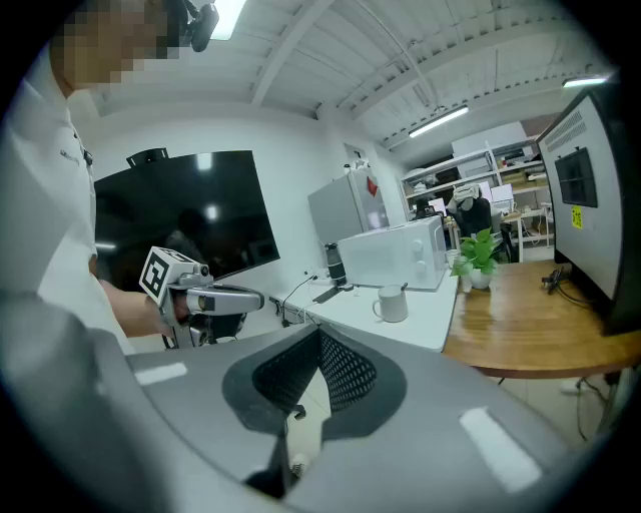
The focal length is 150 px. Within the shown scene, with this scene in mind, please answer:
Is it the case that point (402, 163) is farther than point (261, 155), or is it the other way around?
point (402, 163)

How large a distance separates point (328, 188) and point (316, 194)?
6.02 inches

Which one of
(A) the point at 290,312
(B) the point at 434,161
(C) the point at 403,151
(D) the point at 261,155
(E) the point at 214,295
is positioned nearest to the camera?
(E) the point at 214,295

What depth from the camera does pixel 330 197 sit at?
128.9cm

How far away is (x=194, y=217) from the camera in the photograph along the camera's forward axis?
61.6 centimetres

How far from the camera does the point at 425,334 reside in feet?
1.062

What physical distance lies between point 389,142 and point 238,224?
392.3cm

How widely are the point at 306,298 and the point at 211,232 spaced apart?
0.617 m

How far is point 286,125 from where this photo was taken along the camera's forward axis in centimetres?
146.6

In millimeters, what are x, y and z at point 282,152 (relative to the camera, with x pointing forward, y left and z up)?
(1408, 407, 1060)

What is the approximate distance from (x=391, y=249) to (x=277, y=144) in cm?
157.8

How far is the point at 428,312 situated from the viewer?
39.8 centimetres

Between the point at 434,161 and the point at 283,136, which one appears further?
the point at 434,161

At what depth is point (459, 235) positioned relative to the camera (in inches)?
66.62

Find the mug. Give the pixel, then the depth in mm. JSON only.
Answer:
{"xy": [391, 305], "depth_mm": 411}

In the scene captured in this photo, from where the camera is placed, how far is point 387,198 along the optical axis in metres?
2.610

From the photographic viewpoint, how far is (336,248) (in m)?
0.855

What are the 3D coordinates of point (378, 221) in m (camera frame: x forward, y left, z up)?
(1.250, -0.489, 0.268)
